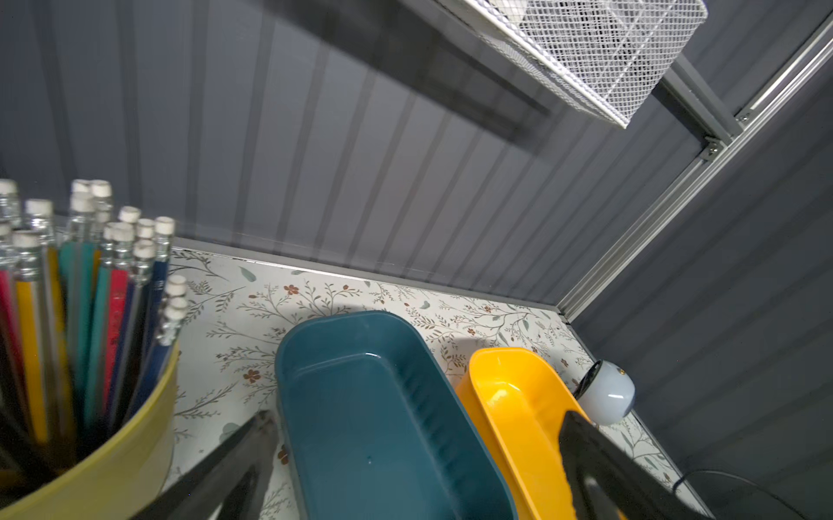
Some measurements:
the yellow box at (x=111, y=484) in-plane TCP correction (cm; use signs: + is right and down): (-12.3, 4.1)
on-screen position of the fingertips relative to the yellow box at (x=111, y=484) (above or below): above
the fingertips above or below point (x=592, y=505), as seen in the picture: above
